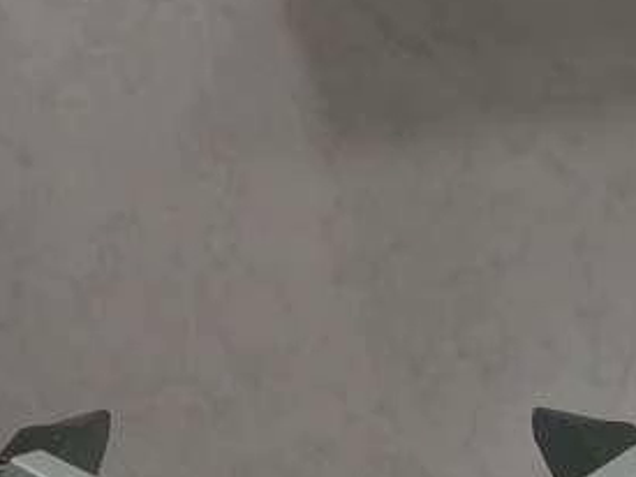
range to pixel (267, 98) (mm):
560
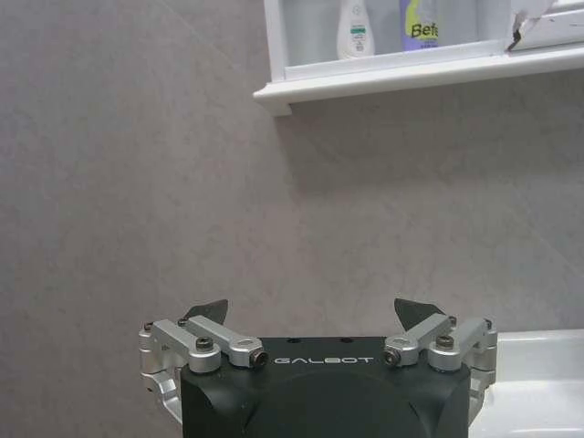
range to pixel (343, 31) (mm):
449
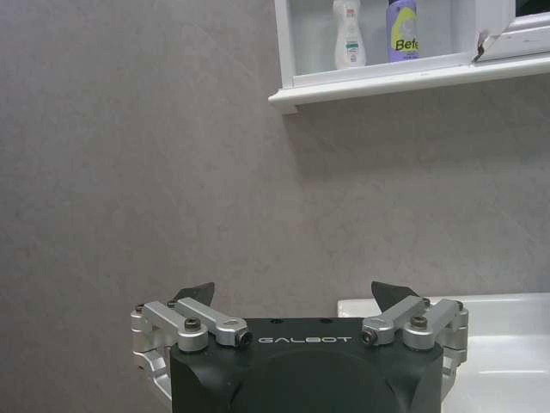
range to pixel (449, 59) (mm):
471
